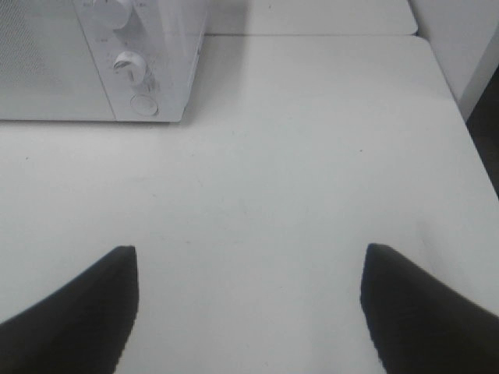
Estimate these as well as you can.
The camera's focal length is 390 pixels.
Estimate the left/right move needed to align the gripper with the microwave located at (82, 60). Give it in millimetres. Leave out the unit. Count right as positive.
-194
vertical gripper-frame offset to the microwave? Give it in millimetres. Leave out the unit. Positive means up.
29
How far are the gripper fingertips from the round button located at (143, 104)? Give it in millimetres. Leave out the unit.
444
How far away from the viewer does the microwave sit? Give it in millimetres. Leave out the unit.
475
